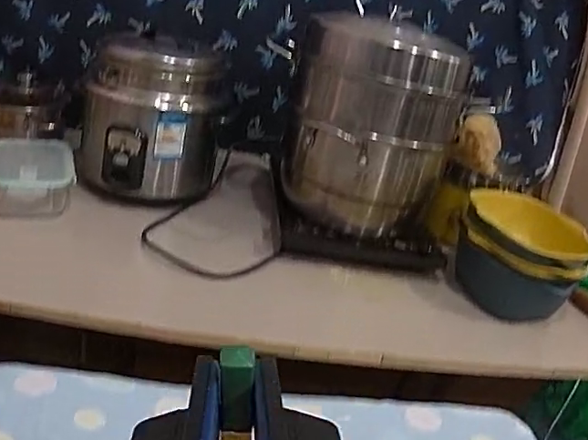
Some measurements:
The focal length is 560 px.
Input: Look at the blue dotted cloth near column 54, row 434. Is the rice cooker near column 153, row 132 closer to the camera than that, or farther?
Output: Farther.
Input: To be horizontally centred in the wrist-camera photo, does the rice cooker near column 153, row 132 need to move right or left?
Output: Right.
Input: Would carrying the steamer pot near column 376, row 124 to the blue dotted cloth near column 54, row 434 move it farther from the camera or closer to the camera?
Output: Closer.
